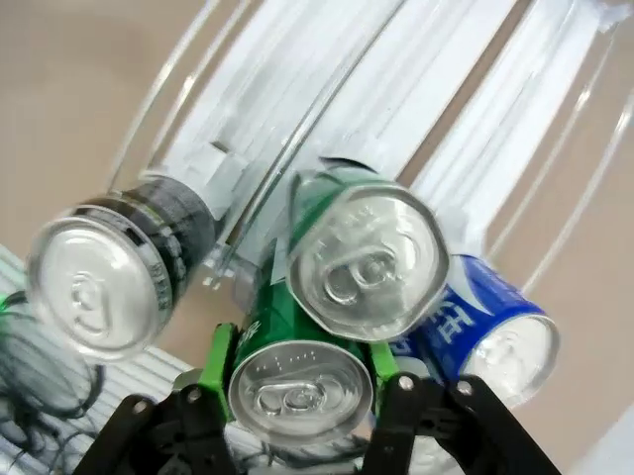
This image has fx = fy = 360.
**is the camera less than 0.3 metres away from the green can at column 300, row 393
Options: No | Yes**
Yes

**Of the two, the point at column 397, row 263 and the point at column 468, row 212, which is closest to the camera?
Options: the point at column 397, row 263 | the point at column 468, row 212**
the point at column 397, row 263

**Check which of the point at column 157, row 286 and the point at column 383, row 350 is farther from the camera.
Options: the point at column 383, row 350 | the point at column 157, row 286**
the point at column 383, row 350

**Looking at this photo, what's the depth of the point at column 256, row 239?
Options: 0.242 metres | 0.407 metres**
0.242 metres

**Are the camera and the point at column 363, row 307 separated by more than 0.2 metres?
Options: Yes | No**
No

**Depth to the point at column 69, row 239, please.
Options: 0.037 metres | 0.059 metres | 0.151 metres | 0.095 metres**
0.095 metres

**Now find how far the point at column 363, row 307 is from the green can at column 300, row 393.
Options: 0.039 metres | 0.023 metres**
0.039 metres

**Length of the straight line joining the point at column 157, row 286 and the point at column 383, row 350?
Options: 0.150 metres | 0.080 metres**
0.080 metres

